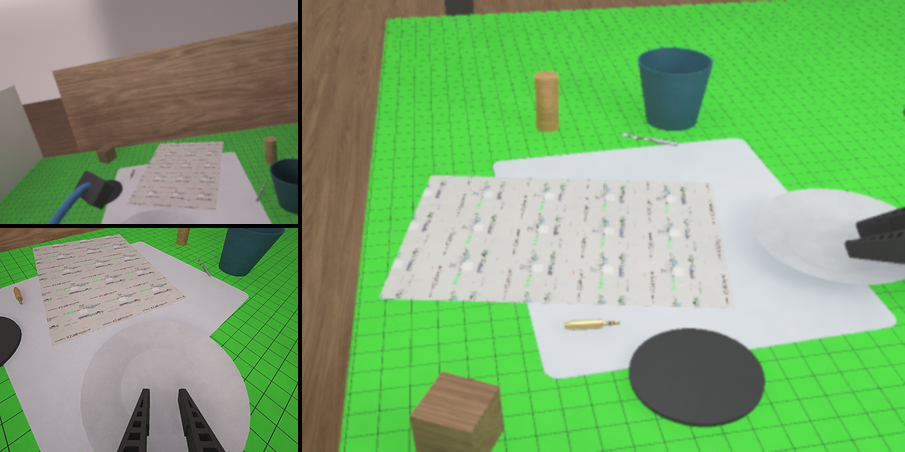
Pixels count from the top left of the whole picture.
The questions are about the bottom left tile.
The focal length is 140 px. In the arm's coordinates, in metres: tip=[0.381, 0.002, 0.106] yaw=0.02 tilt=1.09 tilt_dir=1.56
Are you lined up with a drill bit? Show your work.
Drill bit: pixel (204, 268)
Where the gripper would land if lowered straight down: (162, 397)
Offset right in the image ≈ 0.096 m
Offset up in the image ≈ 0.254 m
Image right, in the arm's axes = (cos(yaw), sin(yaw)) = (cos(0.02), sin(0.02)) = (1.000, 0.020)
Image up, in the arm's axes = (-sin(yaw), cos(yaw)) = (-0.020, 1.000)
Move = offset right * image right + offset up * image up = 0.096 * (1.000, 0.020) + 0.254 * (-0.020, 1.000) = (0.091, 0.256) m
New position = tip + move = (0.381, 0.002) + (0.091, 0.256) = (0.472, 0.258) m
Length of the move = sqrt(0.091^2 + 0.256^2) = 0.272 m
Lined up (within 0.02 m)? 0.272 >= 0.02, so no
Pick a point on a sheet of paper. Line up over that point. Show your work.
Sheet of paper: pixel (97, 285)
Where the gripper would land if lowered straight down: (162, 397)
Offset right in the image ≈ -0.107 m
Offset up in the image ≈ 0.184 m
Image right, in the arm's axes = (cos(yaw), sin(yaw)) = (cos(0.02), sin(0.02)) = (1.000, 0.020)
Image up, in the arm's axes = (-sin(yaw), cos(yaw)) = (-0.020, 1.000)
Move = offset right * image right + offset up * image up = -0.107 * (1.000, 0.020) + 0.184 * (-0.020, 1.000) = (-0.111, 0.182) m
New position = tip + move = (0.381, 0.002) + (-0.111, 0.182) = (0.270, 0.184) m
Length of the move = sqrt((-0.111)^2 + 0.182^2) = 0.213 m
Lined up before moving (within 0.02 m)? 0.213 >= 0.02, so no
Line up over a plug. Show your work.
Plug: pixel (18, 295)
Where the gripper would land if lowered straight down: (162, 397)
Offset right in the image ≈ -0.214 m
Offset up in the image ≈ 0.140 m
Image right, in the arm's axes = (cos(yaw), sin(yaw)) = (cos(0.02), sin(0.02)) = (1.000, 0.020)
Image up, in the arm's axes = (-sin(yaw), cos(yaw)) = (-0.020, 1.000)
Move = offset right * image right + offset up * image up = -0.214 * (1.000, 0.020) + 0.140 * (-0.020, 1.000) = (-0.217, 0.136) m
New position = tip + move = (0.381, 0.002) + (-0.217, 0.136) = (0.164, 0.138) m
Length of the move = sqrt((-0.217)^2 + 0.136^2) = 0.256 m
Lined up before moving (within 0.02 m)? 0.256 >= 0.02, so no
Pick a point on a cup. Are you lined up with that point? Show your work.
Cup: pixel (246, 248)
Where the gripper would land if lowered straight down: (162, 397)
Offset right in the image ≈ 0.147 m
Offset up in the image ≈ 0.232 m
Image right, in the arm's axes = (cos(yaw), sin(yaw)) = (cos(0.02), sin(0.02)) = (1.000, 0.020)
Image up, in the arm's axes = (-sin(yaw), cos(yaw)) = (-0.020, 1.000)
Move = offset right * image right + offset up * image up = 0.147 * (1.000, 0.020) + 0.232 * (-0.020, 1.000) = (0.142, 0.235) m
New position = tip + move = (0.381, 0.002) + (0.142, 0.235) = (0.523, 0.237) m
Length of the move = sqrt(0.142^2 + 0.235^2) = 0.275 m
Lined up (within 0.02 m)? 0.275 >= 0.02, so no
